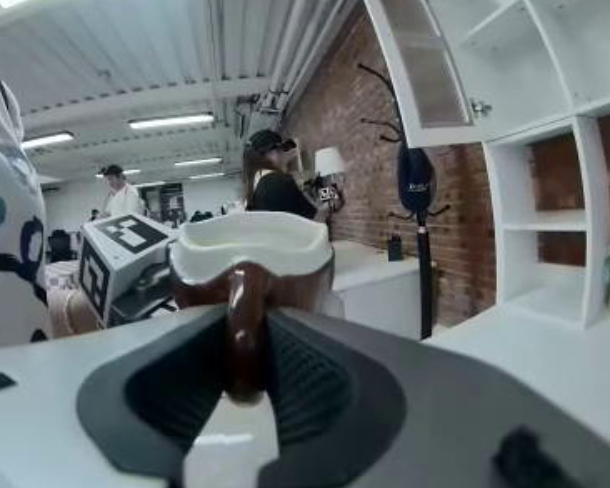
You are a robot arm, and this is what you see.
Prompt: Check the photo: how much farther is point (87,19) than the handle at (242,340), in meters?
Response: 0.93

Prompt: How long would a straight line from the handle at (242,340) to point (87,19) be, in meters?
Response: 2.74

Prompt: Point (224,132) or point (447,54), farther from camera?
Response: point (224,132)

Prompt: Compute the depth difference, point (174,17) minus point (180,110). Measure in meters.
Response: -1.61

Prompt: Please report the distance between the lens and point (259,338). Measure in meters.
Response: 0.11

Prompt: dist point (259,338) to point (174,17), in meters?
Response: 2.65

